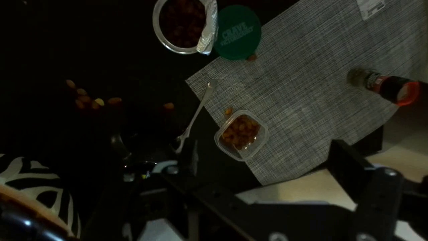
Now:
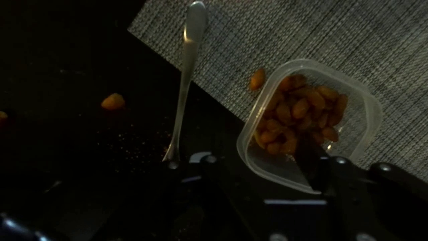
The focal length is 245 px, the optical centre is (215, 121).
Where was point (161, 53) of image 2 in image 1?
[194, 91]
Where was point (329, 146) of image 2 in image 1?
[249, 143]
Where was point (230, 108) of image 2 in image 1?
[214, 119]
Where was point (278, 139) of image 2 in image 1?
[230, 136]
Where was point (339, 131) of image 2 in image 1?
[254, 138]
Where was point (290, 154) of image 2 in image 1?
[233, 143]
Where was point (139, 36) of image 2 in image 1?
[188, 83]
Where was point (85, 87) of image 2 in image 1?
[159, 96]
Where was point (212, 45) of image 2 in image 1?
[215, 94]
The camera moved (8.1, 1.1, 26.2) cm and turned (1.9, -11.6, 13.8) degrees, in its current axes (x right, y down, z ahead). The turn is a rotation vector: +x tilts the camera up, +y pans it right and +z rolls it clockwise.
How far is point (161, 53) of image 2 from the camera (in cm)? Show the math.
Match in image 1: (194, 91)
Lens distortion: small
Corrected for the turn = (194, 91) rotated by (-1.9, 11.6, -13.8) degrees = (238, 99)
Disparity in x = 238 - 161 = 77 px
Pixels from centre = 238 - 215 = 23 px
Depth = (focal length · move right - pixels from centre · move ahead) / disparity = (245 · 8.1 - 23 · 26.2) / 77 = (1984.5 - 602.6) / 77 = 1381.9 / 77 = 17.9 cm
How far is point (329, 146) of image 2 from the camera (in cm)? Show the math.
Match in image 1: (249, 143)
Lens distortion: small
Corrected for the turn = (249, 143) rotated by (-1.9, 11.6, -13.8) degrees = (307, 137)
Disparity in x = 307 - 329 = -22 px
Pixels from centre = 307 - 215 = 92 px
Depth = (focal length · move right - pixels from centre · move ahead) / disparity = (245 · 8.1 - 92 · 26.2) / (-22) = (1984.5 - 2410.4) / (-22) = -425.9 / (-22) = 19.4 cm
